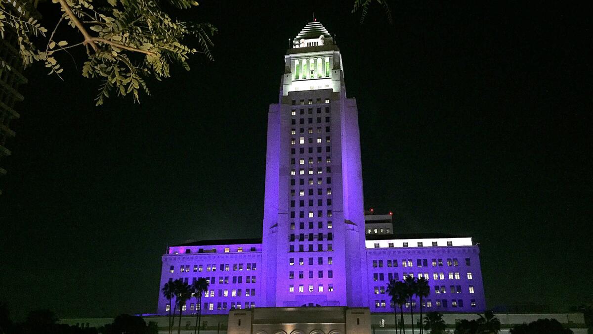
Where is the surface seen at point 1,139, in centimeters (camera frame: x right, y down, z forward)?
(-1531, -144, 2406)

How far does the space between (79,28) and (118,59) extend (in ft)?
2.95

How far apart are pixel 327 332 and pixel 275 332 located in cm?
883

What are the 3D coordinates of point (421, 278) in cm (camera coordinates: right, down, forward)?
(2046, 1823, 7594)

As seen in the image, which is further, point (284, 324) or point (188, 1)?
point (284, 324)

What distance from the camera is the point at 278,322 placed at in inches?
3123

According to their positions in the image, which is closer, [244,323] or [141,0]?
[141,0]

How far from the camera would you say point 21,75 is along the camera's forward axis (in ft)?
76.3

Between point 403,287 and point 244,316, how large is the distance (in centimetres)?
2726

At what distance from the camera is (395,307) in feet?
251

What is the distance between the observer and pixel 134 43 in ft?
26.3

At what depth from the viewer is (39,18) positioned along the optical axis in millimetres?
8320

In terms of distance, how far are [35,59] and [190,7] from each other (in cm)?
270

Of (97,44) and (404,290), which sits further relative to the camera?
(404,290)

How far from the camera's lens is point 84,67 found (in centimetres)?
787

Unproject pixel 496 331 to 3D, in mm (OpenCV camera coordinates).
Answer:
(28716, 23582, 66375)

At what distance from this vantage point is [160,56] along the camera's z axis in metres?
8.20

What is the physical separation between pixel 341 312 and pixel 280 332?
1083 cm

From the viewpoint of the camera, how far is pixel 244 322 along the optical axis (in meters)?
78.8

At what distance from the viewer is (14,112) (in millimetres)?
23062

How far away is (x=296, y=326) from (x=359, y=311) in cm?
1098
